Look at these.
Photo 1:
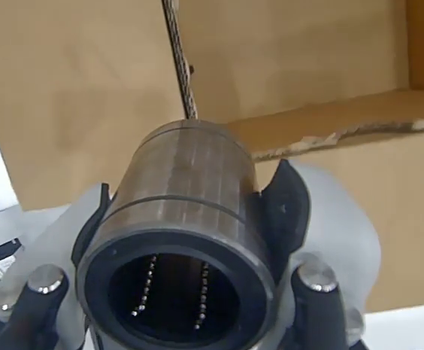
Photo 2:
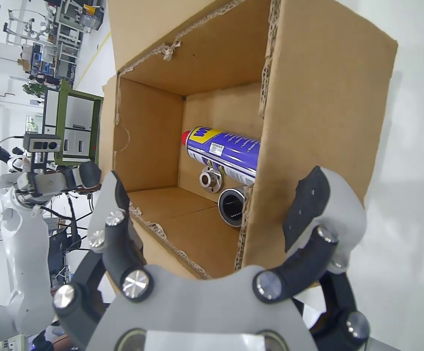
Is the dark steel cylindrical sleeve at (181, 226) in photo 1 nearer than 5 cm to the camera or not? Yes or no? no
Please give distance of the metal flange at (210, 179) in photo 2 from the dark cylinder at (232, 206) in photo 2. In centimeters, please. 10.2 cm or so.
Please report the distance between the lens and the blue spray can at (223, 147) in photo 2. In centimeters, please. The blue spray can at (223, 147) in photo 2 sits about 25.1 cm away.
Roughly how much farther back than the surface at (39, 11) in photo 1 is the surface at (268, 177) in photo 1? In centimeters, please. Roughly 4.7 cm.
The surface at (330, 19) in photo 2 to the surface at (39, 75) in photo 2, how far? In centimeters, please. I get 698.0 cm.
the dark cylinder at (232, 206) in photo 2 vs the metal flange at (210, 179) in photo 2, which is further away The metal flange.
